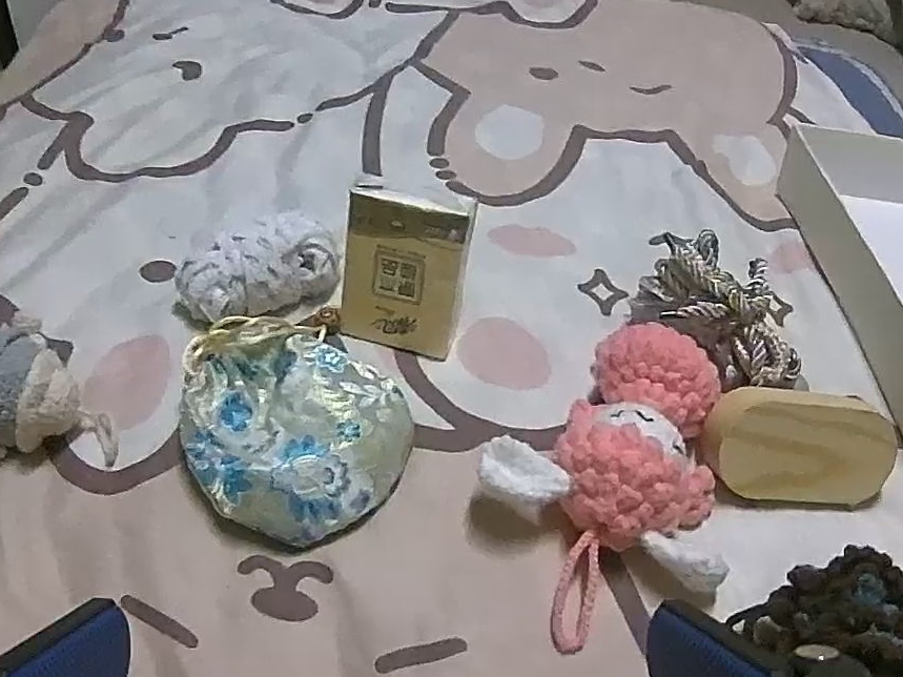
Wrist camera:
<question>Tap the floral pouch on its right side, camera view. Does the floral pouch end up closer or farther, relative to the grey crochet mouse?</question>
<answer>Closer.</answer>
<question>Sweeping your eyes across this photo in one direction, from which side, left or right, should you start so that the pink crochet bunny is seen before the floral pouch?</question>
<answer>Right.</answer>
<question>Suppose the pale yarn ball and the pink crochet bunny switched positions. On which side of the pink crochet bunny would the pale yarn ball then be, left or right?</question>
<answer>Right.</answer>
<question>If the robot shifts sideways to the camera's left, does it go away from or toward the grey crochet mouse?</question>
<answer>Toward.</answer>
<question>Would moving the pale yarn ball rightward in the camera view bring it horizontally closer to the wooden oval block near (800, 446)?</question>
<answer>Yes.</answer>
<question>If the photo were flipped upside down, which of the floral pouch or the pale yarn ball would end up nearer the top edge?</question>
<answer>The floral pouch.</answer>
